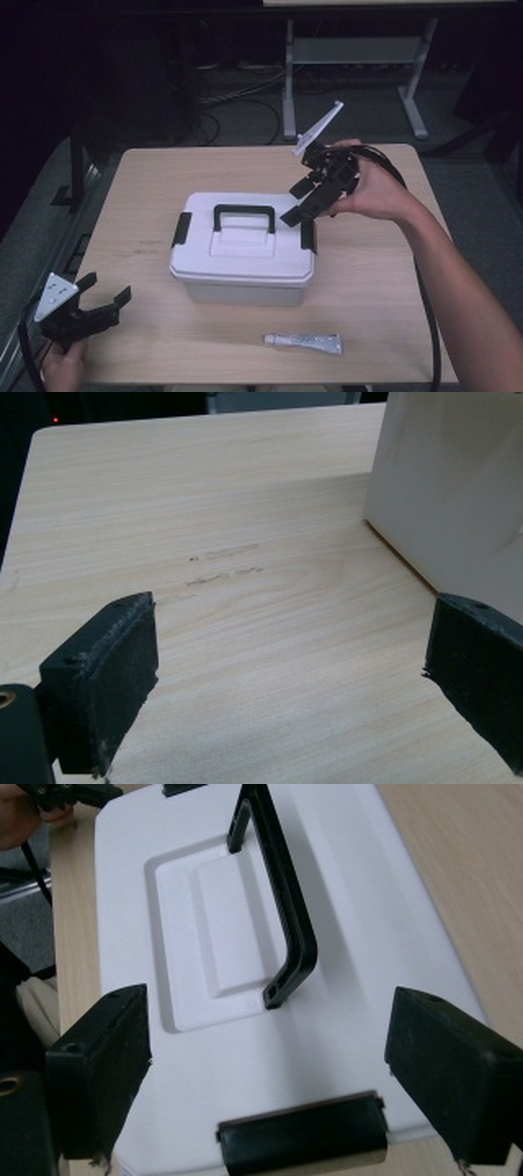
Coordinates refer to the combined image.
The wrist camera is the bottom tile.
Q1. How much distance separates the camera from the handle at (286,907)? (in centimeters) Roughly is fine. Just the number.
A1. 14

Q2. Has point (372,1033) got more than 23 centimetres of space between it and the camera?
A2. No.

Q3. So how far away from us is point (150,1033) in this picture? (in centimeters) Roughly is fine. Just the number.
A3. 17

Q4. Depth-wise, how much farther is point (432,806) than point (272,872)? (in centimeters) Roughly is fine. Just the number.
A4. 22

Q5. Please estimate how far point (200,905) lies from the handle at (286,907). (in centimeters) Roughly is fine. Just the number.
A5. 7

